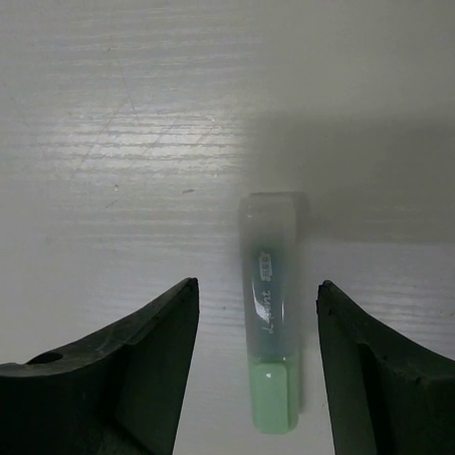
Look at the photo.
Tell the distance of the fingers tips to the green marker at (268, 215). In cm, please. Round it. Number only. 3
